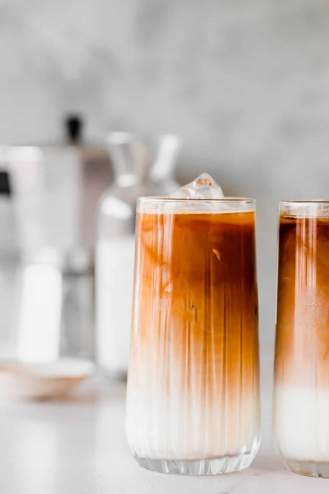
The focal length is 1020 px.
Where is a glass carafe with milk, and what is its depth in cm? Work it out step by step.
Location: (121, 239)
Opposite edges: (103, 369), (141, 142)
Apparent size = √((141 − 103)² + (369 − 142)²) = 230 px
Real size ≈ 16.8 cm
Distance = focal length × real size ÷ apparent size = 1020 × 16.8 ÷ 230 = 74.5 cm
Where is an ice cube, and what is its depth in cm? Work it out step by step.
Location: (199, 189)
Opposite edges: (171, 195), (220, 186)
Apparent size = √((220 − 171)² + (195 − 186)²) = 50 px
Real size ≈ 2.6 cm
Distance = focal length × real size ÷ apparent size = 1020 × 2.6 ÷ 50 = 53.0 cm
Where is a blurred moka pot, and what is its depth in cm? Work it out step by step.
Location: (58, 198)
Opposite edges: (55, 265), (68, 117)
Apparent size = √((68 − 55)² + (265 − 117)²) = 149 px
Real size ≈ 11.7 cm
Distance = focal length × real size ÷ apparent size = 1020 × 11.7 ÷ 149 = 80.1 cm
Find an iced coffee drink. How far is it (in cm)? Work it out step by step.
Location: (193, 338)
Opposite edges: (191, 474), (211, 184)
Apparent size = √((211 − 191)² + (474 − 184)²) = 291 px
Real size ≈ 14.7 cm
Distance = focal length × real size ÷ apparent size = 1020 × 14.7 ÷ 291 = 51.5 cm
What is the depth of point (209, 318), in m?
0.510
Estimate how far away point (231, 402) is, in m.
0.516
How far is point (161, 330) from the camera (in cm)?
51.4
